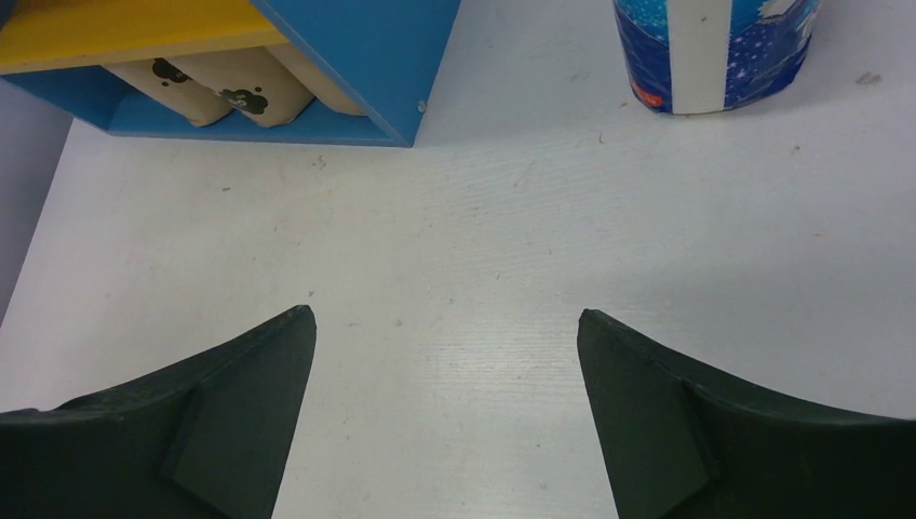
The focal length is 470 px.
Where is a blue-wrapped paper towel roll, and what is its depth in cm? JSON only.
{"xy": [716, 51], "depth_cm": 24.1}
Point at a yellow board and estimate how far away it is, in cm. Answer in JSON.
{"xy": [62, 32], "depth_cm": 43.7}
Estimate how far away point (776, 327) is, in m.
0.244
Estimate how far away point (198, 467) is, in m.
0.080
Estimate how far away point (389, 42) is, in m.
0.348
